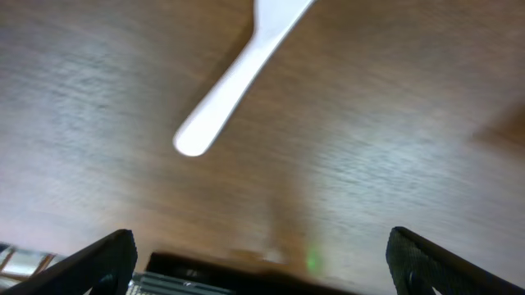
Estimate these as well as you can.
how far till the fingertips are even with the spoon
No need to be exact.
7 cm.
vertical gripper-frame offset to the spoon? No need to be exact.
Up 7 cm.
